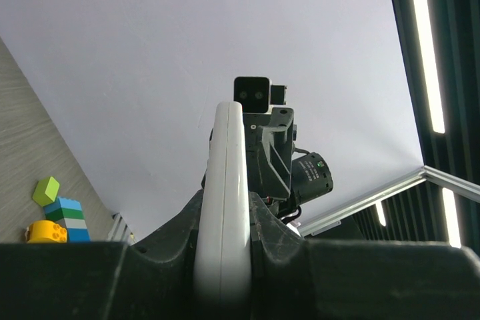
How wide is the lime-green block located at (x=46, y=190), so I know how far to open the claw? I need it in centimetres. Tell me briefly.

The true width of the lime-green block located at (x=46, y=190) is 4.0 centimetres.

